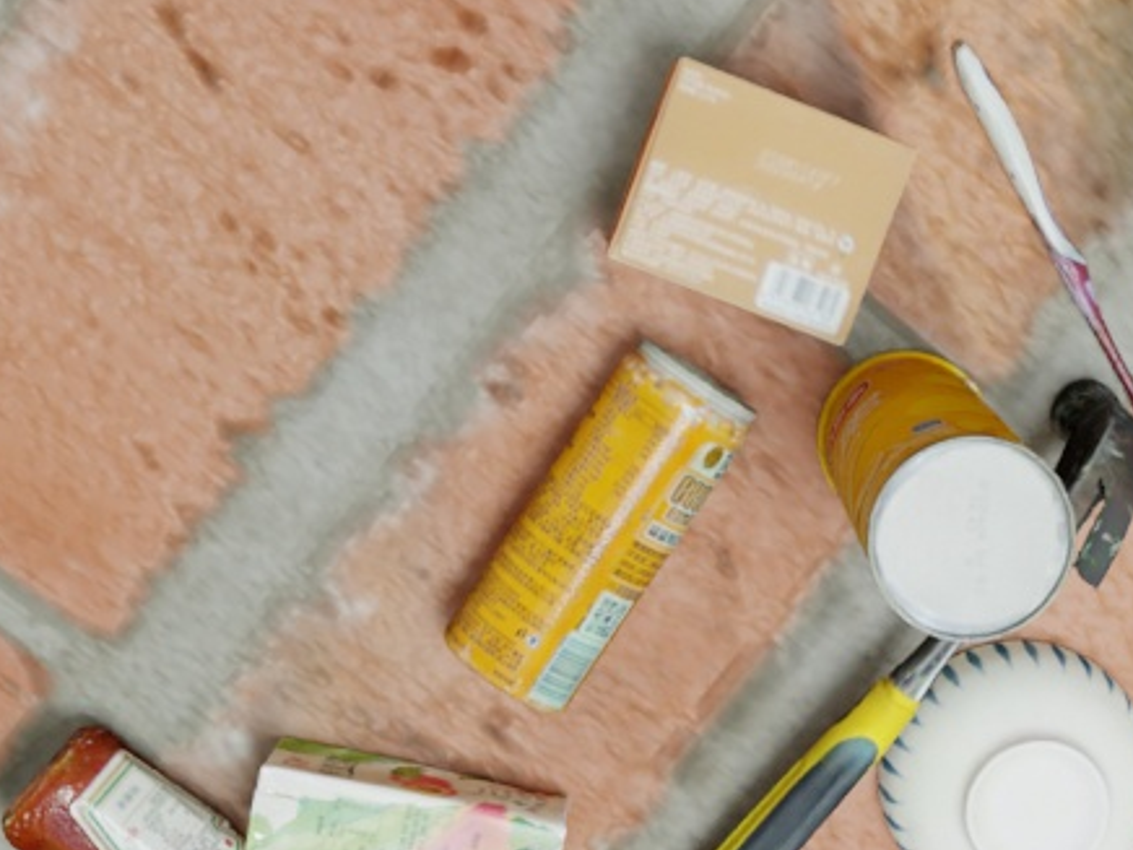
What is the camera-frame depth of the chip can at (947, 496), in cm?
87.2
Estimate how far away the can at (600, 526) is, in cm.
94.1
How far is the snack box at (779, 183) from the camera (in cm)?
89.9
